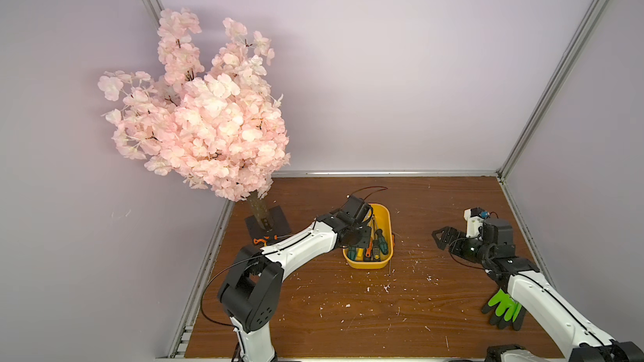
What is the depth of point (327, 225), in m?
0.65
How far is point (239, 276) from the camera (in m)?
0.49
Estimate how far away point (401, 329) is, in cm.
82.6
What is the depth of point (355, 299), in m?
0.89
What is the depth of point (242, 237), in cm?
104.0
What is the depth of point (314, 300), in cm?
88.6
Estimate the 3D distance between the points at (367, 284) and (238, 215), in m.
0.57
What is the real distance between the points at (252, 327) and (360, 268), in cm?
51.7
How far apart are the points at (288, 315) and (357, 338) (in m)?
0.22
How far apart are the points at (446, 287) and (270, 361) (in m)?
0.56
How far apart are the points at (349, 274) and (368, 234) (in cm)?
19.6
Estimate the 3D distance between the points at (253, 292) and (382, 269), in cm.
54.3
